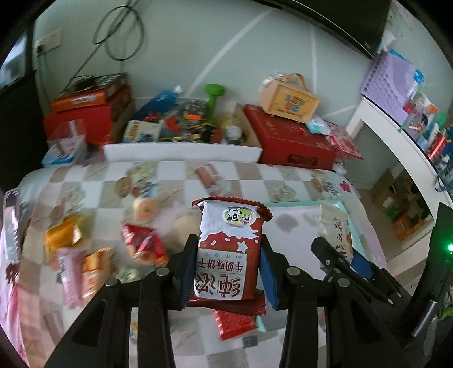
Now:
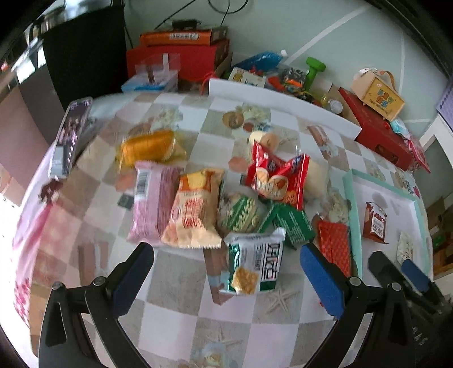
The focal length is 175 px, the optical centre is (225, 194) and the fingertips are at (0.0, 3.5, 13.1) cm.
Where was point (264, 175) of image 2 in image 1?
[132, 251]
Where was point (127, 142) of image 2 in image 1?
[47, 233]
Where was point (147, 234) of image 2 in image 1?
[76, 303]
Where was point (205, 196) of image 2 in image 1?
[99, 274]
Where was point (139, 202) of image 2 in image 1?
[65, 282]
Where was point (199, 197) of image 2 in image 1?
[94, 276]
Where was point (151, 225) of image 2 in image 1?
[76, 297]
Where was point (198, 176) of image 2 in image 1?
[93, 258]
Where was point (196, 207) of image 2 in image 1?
[94, 284]
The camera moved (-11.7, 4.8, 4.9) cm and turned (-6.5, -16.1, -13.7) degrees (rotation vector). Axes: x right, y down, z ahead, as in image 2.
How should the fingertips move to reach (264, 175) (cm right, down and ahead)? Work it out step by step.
In image 1: (132, 251)
Lens distortion: too large to triangulate
Estimated depth ≈ 18.7 cm
Right of the camera = (x - centre x) * depth / focal length = (264 - 225) * 18.7 / 175 = 4.2 cm
Down from the camera = (y - centre y) * depth / focal length = (175 - 194) * 18.7 / 175 = -2.0 cm
Offset = (right, down, depth) - fingertips = (4.2, -2.0, 18.7) - (0.0, 3.5, 13.1) = (4.2, -5.5, 5.6) cm
Is that point where the fingertips would close? no
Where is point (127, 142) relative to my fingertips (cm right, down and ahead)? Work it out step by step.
In image 1: (47, 233)
Lens distortion: too large to triangulate
Estimated depth ≈ 20.3 cm
Right of the camera ≈ -13.4 cm
Down from the camera ≈ -7.2 cm
Offset = (right, down, depth) - fingertips = (-13.4, -7.2, 20.3) - (0.0, 3.5, 13.1) = (-13.4, -10.7, 7.2) cm
Is that point where the fingertips would close? no
